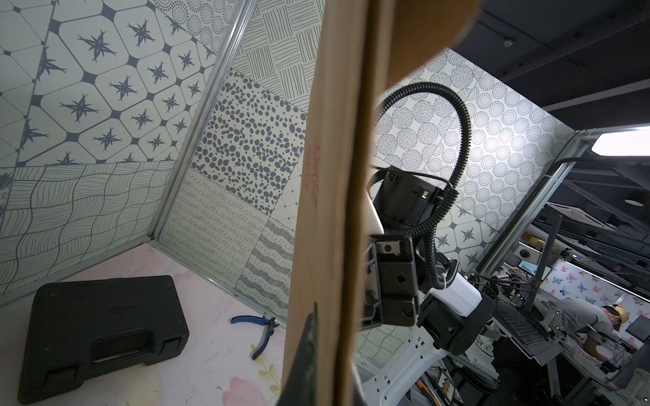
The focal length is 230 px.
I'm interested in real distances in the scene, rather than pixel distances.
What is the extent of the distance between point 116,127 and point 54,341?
1.297 feet

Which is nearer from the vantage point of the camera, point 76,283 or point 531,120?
point 76,283

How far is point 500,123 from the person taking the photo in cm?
66.6

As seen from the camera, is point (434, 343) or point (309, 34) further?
point (309, 34)

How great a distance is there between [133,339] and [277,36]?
80.3 centimetres

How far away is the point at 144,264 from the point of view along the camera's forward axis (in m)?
0.68

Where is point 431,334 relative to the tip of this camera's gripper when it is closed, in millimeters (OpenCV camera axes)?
(216, 197, 346)

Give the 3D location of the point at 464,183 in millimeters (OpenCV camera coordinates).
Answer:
(445, -40, 705)

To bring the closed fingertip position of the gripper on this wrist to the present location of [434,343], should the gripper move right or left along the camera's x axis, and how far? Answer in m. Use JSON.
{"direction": "right", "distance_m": 0.216}

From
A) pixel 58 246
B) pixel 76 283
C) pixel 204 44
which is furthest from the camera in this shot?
pixel 204 44

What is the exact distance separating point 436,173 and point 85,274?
984mm

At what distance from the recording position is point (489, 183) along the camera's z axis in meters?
0.70

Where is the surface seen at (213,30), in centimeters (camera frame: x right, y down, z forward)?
(-29.7, -43.3, 63.0)

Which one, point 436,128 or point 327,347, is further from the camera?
point 436,128

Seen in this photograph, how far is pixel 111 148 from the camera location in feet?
1.72

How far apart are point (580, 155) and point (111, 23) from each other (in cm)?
112.4

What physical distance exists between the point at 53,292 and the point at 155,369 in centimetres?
23.6

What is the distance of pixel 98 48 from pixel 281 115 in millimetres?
421

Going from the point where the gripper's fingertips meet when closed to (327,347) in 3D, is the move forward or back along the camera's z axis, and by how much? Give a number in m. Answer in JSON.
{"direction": "back", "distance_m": 0.029}

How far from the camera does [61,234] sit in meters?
0.51

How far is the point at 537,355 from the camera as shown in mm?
620

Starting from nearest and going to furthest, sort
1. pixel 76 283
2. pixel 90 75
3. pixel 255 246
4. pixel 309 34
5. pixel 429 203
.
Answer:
pixel 429 203 → pixel 90 75 → pixel 76 283 → pixel 309 34 → pixel 255 246

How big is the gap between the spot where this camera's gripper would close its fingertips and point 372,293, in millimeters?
104

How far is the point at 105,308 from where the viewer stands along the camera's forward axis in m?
0.46

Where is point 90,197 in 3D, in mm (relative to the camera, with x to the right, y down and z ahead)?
(-538, 0, 532)

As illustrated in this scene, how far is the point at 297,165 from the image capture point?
745 mm

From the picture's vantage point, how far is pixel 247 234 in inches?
31.69
